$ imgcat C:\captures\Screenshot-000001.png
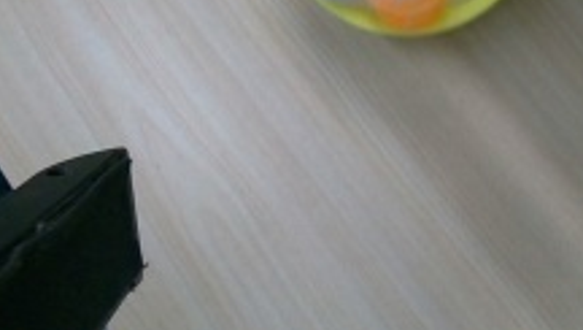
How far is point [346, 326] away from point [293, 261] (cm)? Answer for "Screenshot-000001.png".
~3.3 cm
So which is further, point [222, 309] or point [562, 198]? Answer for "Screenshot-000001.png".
Point [222, 309]
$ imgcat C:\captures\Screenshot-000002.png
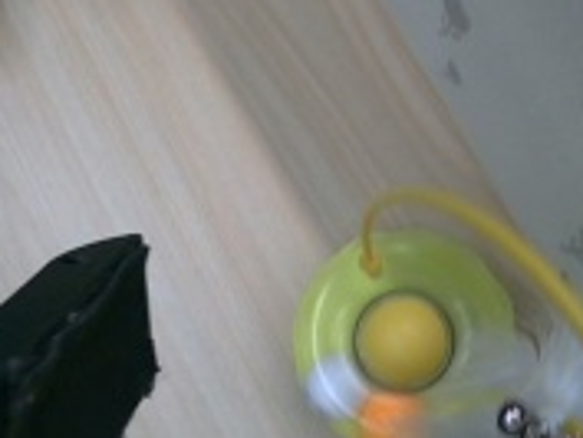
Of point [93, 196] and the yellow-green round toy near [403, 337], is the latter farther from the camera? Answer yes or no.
No
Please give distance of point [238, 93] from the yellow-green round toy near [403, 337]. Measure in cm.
~15.8 cm
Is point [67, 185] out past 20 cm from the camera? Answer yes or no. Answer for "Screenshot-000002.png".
Yes
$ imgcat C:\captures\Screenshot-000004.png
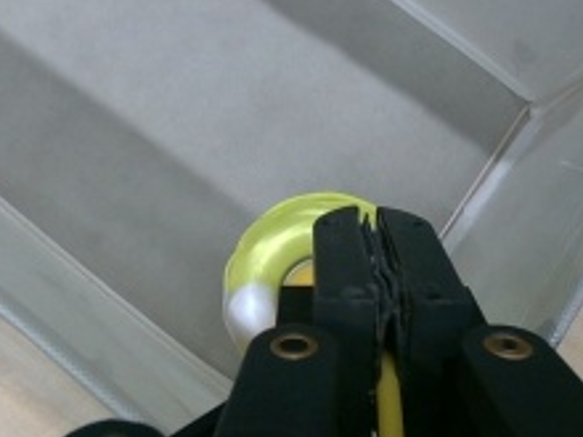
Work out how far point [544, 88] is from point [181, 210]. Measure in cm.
~24.7 cm
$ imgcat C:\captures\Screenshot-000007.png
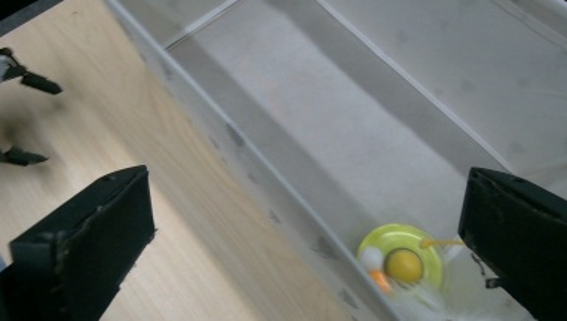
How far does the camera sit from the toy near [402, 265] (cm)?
~31.3 cm
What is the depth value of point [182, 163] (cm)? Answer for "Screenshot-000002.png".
~35.1 cm
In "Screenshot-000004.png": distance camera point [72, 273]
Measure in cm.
~35.4 cm
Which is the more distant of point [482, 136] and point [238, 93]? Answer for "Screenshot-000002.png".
Point [238, 93]
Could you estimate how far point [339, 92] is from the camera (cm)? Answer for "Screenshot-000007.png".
~44.5 cm
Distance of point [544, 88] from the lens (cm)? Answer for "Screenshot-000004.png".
~36.8 cm
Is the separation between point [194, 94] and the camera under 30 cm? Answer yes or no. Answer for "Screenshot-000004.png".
No
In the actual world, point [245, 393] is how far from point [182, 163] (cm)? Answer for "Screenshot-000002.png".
~11.3 cm
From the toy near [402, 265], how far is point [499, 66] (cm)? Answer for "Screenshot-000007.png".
~23.4 cm
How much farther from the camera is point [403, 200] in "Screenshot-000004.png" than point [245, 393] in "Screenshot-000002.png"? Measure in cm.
5.5 cm
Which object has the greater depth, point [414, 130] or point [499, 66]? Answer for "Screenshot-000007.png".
Point [414, 130]
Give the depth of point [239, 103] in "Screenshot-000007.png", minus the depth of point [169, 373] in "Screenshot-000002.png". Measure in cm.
11.0 cm
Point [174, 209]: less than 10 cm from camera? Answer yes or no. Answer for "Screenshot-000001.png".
No
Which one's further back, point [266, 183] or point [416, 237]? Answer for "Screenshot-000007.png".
Point [416, 237]
